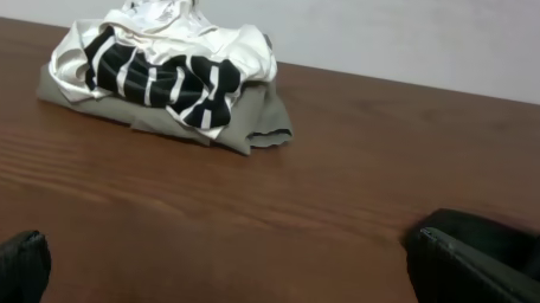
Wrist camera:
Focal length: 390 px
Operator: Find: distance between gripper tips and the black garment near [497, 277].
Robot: 56 millimetres
